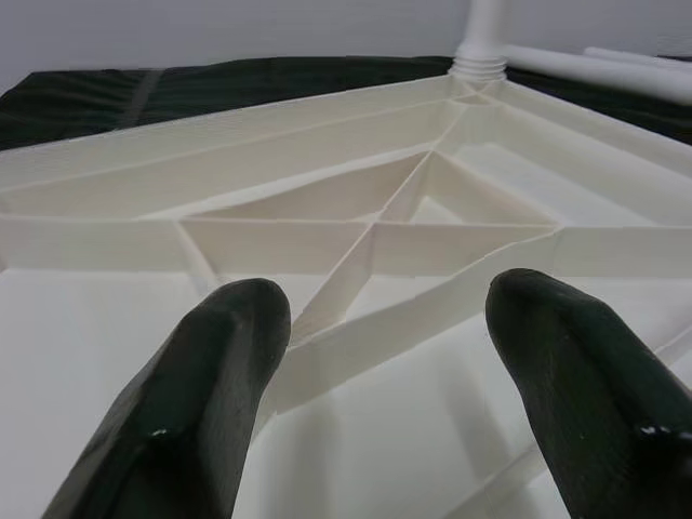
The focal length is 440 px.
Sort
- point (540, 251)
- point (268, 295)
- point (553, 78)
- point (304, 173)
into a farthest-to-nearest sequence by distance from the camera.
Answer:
point (553, 78) → point (304, 173) → point (540, 251) → point (268, 295)

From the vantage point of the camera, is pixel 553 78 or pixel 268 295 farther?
pixel 553 78

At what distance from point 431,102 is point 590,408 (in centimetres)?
34.9

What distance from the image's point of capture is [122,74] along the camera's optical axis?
502 mm

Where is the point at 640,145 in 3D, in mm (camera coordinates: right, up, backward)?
(206, 80, -310)

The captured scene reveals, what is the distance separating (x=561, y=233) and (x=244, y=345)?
187mm

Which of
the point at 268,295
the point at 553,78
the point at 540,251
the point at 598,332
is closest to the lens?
the point at 598,332

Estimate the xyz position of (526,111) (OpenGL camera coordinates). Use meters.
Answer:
(0.149, 0.125, -0.374)

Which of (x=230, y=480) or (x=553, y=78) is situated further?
(x=553, y=78)

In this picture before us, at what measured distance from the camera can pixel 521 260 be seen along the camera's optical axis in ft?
0.69

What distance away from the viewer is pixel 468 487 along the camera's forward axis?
134 mm

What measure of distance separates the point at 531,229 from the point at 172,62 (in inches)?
19.20

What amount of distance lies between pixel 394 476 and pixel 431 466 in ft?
0.04

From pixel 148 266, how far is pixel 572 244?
21.4 cm

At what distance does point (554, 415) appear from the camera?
0.07 metres

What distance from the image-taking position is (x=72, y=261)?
22.1 cm

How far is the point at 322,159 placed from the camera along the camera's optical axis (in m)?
0.32

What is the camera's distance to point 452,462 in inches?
5.57

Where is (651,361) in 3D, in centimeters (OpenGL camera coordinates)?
(4.2, -1.5, -6.2)

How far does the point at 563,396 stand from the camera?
0.07 meters

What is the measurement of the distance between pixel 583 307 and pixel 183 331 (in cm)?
6.6

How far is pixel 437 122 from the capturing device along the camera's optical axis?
0.36m
